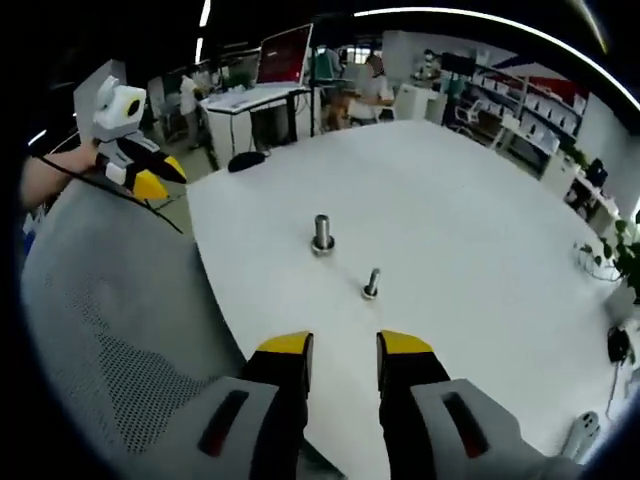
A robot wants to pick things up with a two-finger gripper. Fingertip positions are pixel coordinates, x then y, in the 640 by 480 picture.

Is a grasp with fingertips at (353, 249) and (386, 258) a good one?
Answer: No

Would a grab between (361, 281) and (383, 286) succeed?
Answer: Yes

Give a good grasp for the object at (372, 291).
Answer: [[355, 276], [390, 292]]

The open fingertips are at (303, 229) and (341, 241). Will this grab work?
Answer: Yes

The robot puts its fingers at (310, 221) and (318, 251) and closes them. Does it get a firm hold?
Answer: Yes

